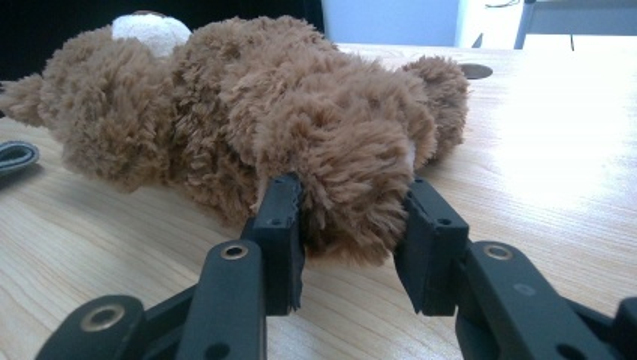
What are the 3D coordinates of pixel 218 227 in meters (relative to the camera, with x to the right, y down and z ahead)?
(-0.068, 0.033, 0.225)

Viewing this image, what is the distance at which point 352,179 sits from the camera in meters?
0.087

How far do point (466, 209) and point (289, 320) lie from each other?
0.419 feet

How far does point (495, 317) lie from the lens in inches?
2.23

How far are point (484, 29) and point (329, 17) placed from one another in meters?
1.137

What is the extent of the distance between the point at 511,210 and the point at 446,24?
5.510 feet

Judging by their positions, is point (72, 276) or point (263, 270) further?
point (72, 276)

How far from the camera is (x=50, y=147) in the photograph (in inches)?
14.29

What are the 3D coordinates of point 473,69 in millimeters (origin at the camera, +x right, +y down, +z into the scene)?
(181, -127, 376)

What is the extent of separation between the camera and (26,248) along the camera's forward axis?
23.5 centimetres

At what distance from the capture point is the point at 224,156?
15.8 cm

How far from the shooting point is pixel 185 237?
0.725 feet

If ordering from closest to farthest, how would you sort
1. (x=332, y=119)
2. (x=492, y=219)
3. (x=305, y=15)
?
1. (x=332, y=119)
2. (x=492, y=219)
3. (x=305, y=15)

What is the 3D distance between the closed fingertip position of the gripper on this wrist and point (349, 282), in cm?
8.2

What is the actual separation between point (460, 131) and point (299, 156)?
0.535 ft

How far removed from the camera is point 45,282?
0.206m

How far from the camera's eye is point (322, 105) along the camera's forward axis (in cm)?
9.6

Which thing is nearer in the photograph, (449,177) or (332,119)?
(332,119)

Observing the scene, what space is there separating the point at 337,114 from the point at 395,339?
11.2cm

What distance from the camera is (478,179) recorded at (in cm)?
22.8

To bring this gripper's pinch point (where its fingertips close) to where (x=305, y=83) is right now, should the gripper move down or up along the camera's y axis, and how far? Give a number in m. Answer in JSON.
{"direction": "up", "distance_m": 0.039}

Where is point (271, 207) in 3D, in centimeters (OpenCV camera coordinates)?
(-1.1, 0.7, 8.0)

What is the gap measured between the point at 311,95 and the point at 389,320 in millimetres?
116

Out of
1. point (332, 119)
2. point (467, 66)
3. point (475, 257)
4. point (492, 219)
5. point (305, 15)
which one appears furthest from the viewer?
point (305, 15)

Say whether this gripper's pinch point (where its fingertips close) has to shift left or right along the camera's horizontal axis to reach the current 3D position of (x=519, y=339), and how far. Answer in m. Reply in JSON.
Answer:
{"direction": "right", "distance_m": 0.022}

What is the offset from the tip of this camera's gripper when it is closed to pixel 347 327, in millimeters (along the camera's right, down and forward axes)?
(6, 65, 45)
